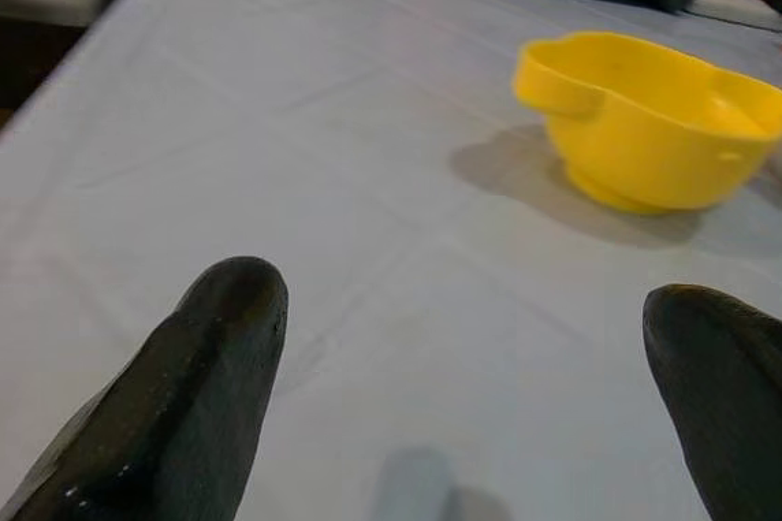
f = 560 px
[request] How much jaw opening does the yellow bowl require? Report lengths in m. Leave out the unit.
[reply] 0.108
[request] What depth would a depth sensor at the camera report for the yellow bowl? Report lengths in m. Leave out the unit.
[reply] 0.221
